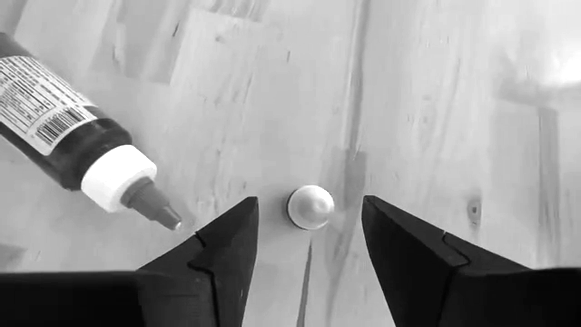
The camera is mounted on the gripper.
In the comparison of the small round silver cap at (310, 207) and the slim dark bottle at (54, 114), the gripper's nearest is the small round silver cap.
